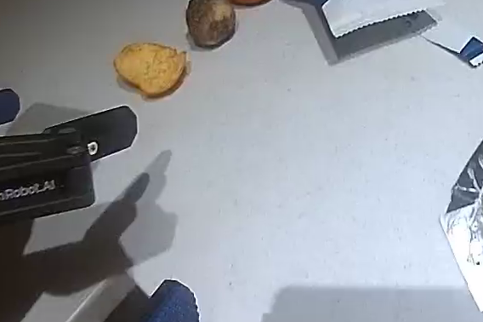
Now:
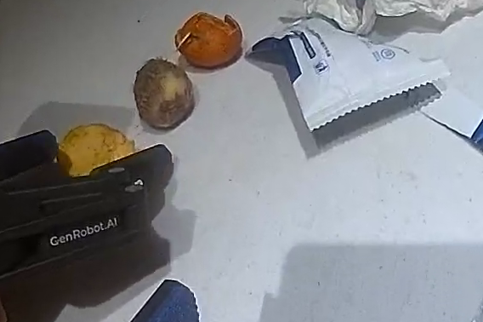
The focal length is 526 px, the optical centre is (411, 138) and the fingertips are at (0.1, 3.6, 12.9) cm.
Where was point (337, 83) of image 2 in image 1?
[357, 6]
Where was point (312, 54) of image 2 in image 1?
out of view
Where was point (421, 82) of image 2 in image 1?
[422, 8]
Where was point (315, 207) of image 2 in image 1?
[334, 99]
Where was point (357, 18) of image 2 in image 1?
out of view
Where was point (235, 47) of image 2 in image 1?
out of view
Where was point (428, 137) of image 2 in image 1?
[426, 53]
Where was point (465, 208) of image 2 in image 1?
[454, 101]
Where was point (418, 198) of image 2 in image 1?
[417, 94]
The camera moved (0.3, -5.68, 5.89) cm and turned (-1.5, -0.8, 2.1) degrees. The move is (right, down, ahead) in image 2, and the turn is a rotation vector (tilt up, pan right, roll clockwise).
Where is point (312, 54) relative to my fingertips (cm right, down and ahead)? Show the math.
Match in image 1: out of view, so can't triangulate
Depth ≈ 23.3 cm
Right of the camera = (x − centre x) × depth ÷ focal length = (312 − 411) × 23.3 ÷ 526 = -4.4 cm
Down from the camera = (y − centre y) × depth ÷ focal length = (54 − 138) × 23.3 ÷ 526 = -3.7 cm
From the fingertips = (right, down, depth) − fingertips = (-4.4, -3.7, 23.3) − (0.1, 3.6, 12.9) = (-4.5, -7.3, 10.4) cm
Between the fingers? no
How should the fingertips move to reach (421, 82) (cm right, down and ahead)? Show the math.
Match in image 1: (422, 8)
Lens distortion: small
Corrected for the turn = (422, 8) rotated by (1.5, 0.8, -2.1) degrees = (424, -7)
Parallax in y = -7 − 82 = -89 px
Pixels from centre = -7 − 138 = -145 px
Depth = (focal length × move down − pixels from centre × move ahead) ÷ parallax = (526 × (-5.68) − (-145) × 5.89) ÷ (-89) = (-2987.68 − (-854.05)) ÷ (-89) = -2133.63 ÷ (-89) = 24.0 cm
Right of the camera = (x − centre x) × depth ÷ focal length = (421 − 411) × 24.0 ÷ 526 = 0.5 cm
Down from the camera = (y − centre y) × depth ÷ focal length = (82 − 138) × 24.0 ÷ 526 = -2.6 cm
From the fingertips = (right, down, depth) − fingertips = (0.5, -2.6, 24.0) − (0.1, 3.6, 12.9) = (0.4, -6.2, 11.1) cm
Between the fingers? no
